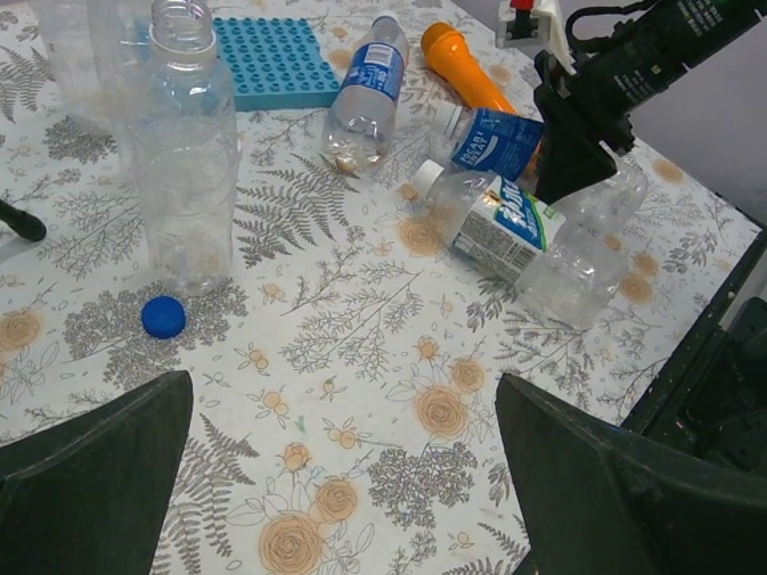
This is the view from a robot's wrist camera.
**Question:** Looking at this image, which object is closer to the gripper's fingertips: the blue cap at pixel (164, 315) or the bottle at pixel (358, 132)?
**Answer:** the blue cap

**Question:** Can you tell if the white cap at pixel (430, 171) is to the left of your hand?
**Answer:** no

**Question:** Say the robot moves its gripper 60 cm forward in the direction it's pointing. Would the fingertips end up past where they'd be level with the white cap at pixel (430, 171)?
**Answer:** yes

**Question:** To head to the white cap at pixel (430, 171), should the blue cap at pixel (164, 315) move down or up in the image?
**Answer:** up

